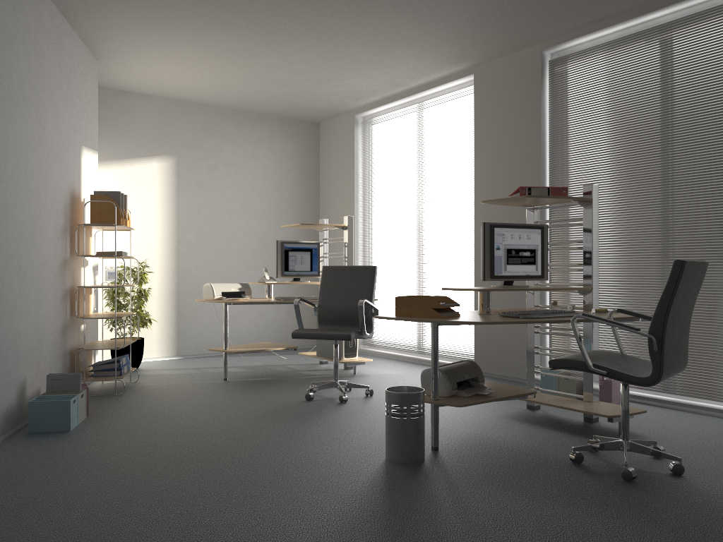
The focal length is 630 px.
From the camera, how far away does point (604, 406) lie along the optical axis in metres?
3.96

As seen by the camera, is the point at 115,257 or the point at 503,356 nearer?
the point at 115,257

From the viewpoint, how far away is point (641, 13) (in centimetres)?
473

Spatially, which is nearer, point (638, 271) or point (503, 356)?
point (638, 271)

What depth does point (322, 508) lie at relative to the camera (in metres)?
2.62

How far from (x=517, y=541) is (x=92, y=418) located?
3.09m

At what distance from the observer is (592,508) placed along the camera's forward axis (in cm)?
262

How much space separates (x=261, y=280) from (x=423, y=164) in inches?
86.2

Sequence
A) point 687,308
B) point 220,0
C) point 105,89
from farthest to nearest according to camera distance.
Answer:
point 105,89
point 220,0
point 687,308

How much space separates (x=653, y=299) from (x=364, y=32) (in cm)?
314

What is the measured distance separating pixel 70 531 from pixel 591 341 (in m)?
3.17

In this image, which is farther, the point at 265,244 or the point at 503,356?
the point at 265,244

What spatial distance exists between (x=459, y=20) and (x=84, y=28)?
10.0 ft

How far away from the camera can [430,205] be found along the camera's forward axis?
6890mm

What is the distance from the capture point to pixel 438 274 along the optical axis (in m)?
6.60

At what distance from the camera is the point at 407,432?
3.22m

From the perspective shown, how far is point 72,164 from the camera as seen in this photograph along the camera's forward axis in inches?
202

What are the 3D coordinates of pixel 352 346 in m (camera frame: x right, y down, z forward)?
(-0.09, 0.74, 6.08)

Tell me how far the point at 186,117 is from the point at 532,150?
4022 mm

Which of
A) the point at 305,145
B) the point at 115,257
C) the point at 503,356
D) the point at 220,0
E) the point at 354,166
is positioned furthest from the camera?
the point at 305,145

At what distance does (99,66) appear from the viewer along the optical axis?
20.0 feet

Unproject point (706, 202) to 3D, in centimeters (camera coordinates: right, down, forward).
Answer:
(243, -49, 441)

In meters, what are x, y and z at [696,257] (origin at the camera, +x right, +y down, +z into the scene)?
(2.39, -0.09, 4.47)
